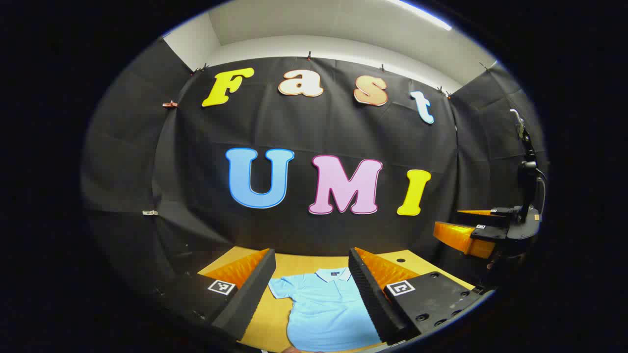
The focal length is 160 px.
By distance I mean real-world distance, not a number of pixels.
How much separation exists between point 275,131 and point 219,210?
0.536 metres

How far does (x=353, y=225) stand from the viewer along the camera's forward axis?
0.759 meters

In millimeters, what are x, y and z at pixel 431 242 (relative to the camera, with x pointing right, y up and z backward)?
(782, -467, -745)

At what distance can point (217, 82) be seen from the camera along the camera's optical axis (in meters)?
0.659

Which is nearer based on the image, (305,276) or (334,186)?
(305,276)

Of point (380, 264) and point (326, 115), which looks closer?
point (380, 264)

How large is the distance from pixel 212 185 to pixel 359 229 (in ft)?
2.630

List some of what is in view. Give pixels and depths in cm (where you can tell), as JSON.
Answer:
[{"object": "light-blue short-sleeved polo shirt", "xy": [327, 309]}, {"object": "wooden desk", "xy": [290, 262], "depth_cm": 67.3}]

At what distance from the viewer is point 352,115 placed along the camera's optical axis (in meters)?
0.691

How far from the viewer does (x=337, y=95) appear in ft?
2.237

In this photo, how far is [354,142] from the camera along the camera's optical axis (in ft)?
2.302

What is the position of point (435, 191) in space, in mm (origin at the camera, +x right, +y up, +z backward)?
(729, -77, -722)

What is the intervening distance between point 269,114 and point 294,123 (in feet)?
0.456

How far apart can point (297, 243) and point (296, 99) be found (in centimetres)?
83.8

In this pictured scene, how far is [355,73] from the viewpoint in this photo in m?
0.684

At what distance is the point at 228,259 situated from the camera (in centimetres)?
59.6

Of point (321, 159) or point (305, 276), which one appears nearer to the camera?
point (305, 276)

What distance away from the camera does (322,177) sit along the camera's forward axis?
0.712m
